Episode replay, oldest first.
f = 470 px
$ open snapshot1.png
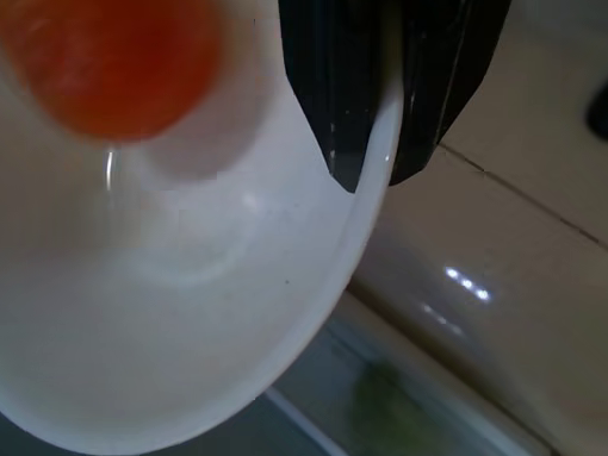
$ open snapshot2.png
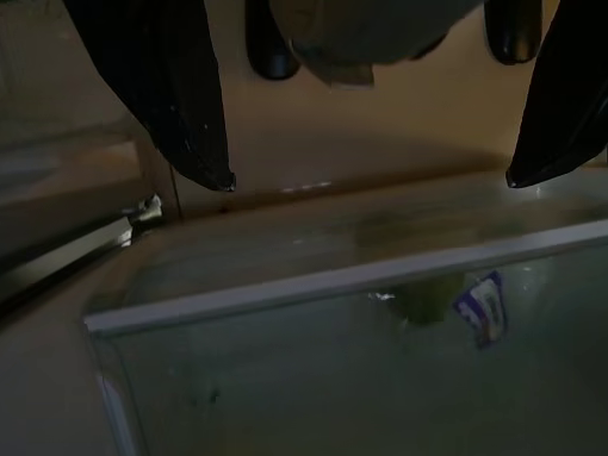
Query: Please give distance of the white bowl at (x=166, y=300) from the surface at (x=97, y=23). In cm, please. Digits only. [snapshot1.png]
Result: 7.7
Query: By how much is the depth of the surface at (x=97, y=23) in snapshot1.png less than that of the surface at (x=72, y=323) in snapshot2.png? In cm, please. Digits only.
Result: 17.6
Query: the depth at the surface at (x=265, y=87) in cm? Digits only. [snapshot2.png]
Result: 62.4
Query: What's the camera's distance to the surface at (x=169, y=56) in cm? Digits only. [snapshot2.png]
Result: 7.5
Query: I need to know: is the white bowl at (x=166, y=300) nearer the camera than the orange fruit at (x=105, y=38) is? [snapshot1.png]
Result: No.
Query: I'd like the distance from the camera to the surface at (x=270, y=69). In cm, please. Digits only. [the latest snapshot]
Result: 60.5
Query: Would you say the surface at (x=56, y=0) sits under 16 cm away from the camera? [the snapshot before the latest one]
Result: Yes.
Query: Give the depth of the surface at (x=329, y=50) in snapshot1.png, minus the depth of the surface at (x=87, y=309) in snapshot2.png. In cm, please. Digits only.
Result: -24.2
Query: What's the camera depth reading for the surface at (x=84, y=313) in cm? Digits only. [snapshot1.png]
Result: 14.8
